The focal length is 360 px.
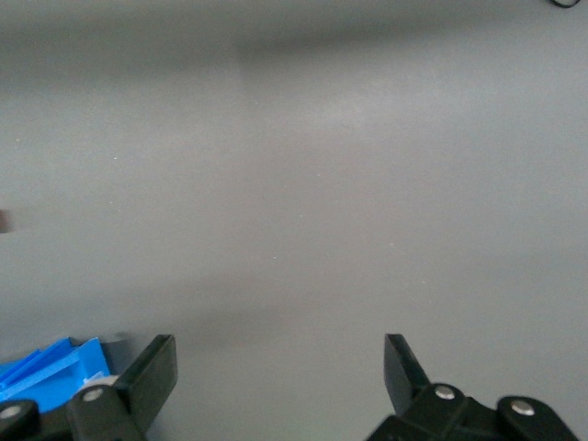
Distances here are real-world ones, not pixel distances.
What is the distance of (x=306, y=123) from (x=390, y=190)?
17.1cm

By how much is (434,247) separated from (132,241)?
1.620 feet

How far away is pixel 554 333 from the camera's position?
2.043ft

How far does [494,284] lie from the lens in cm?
60.3

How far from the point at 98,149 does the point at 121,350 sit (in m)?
0.34

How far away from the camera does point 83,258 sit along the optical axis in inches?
22.66

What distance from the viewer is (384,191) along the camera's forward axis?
0.57 meters

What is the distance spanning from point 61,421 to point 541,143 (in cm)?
67.9

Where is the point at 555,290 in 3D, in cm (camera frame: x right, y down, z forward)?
(44.8, 11.9, 60.9)

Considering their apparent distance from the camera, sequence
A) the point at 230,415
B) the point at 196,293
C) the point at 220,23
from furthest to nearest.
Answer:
1. the point at 230,415
2. the point at 196,293
3. the point at 220,23

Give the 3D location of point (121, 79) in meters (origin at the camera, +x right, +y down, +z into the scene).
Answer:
(-0.263, -0.214, 0.530)

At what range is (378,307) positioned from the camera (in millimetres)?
604

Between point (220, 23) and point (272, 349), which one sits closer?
point (220, 23)

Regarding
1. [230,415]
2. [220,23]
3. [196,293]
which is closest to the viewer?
[220,23]

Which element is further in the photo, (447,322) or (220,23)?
(447,322)

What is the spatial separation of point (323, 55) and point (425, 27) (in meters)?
0.16

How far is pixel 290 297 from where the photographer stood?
597 millimetres

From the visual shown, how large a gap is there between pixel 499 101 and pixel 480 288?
1.004ft

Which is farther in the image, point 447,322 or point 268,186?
point 447,322

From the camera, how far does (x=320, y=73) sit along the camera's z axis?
0.54m

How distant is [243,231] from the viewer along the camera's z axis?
0.57m

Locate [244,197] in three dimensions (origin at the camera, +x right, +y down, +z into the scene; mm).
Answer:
(-82, -38, 566)

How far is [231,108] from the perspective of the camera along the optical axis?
54.2 centimetres
